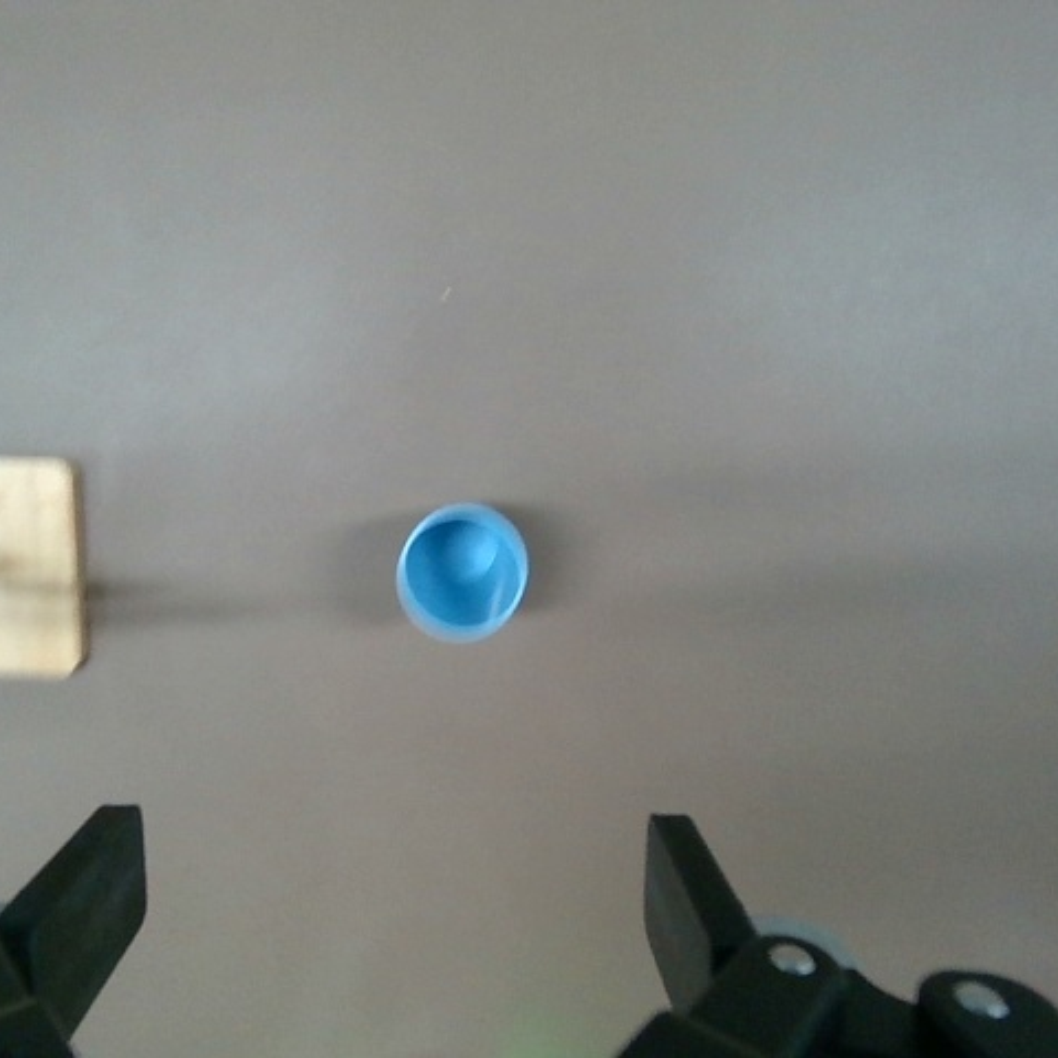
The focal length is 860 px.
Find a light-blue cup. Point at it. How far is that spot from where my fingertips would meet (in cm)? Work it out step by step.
Where the fingertips would meet: at (396, 861), depth ≈ 16.4 cm
Light-blue cup: at (459, 578), depth ≈ 61.4 cm
Ahead = object depth − fingertip depth = 61.4 − 16.4 = 45.0 cm
Right of the fingertips ≈ 1.7 cm
Down from the fingertips ≈ -3.4 cm
Total distance = √(ahead² + right² + down²) = √(45.0² + 1.7² + (-3.4)²) = 45.2 cm
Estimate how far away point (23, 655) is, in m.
0.640
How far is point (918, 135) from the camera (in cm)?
58.2
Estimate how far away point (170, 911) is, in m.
0.678
